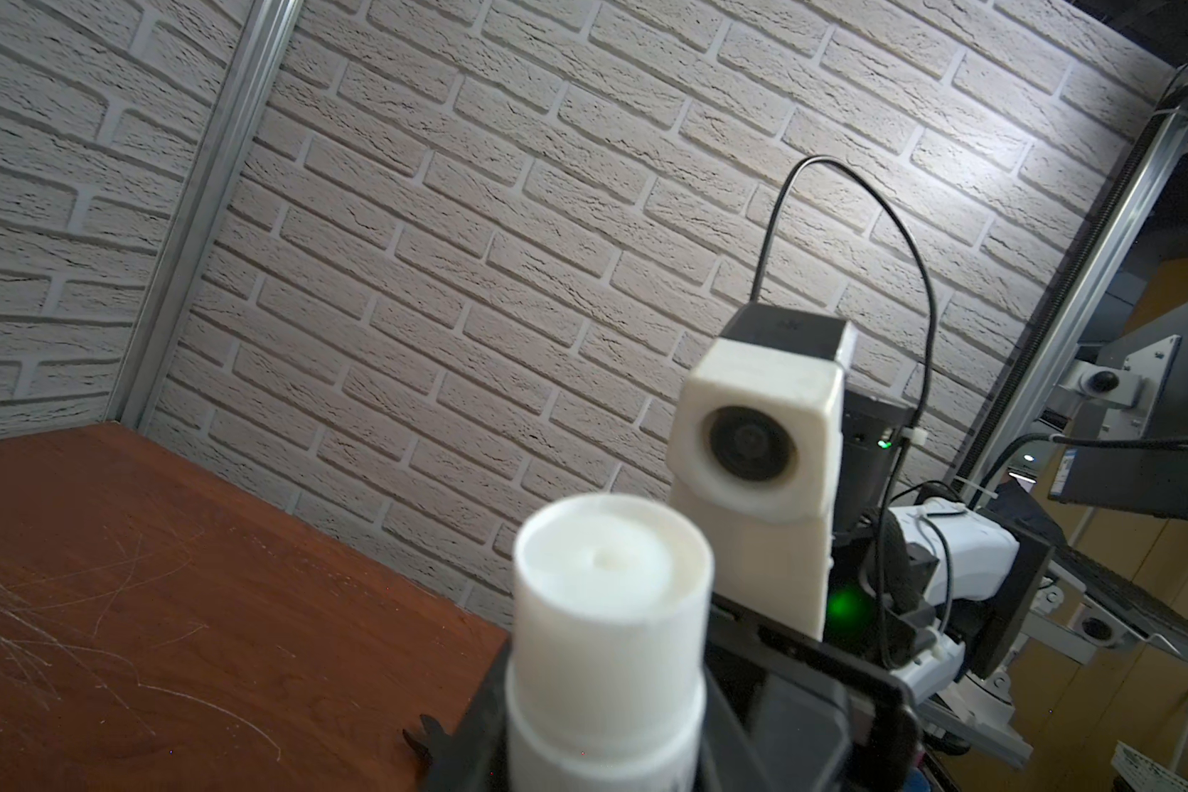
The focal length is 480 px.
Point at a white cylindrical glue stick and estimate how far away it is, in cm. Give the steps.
Pixel: (612, 556)
Edges: (512, 640), (702, 650)
Apparent span = sqrt((702 - 512)^2 + (650 - 640)^2) = 190 px
Physical span ≈ 2.5 cm
Depth = focal length * physical span / apparent span = 480 * 2.5 / 190 = 6.3 cm
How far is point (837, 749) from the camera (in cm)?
11.4
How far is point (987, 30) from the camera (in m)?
0.565
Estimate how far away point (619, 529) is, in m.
0.068
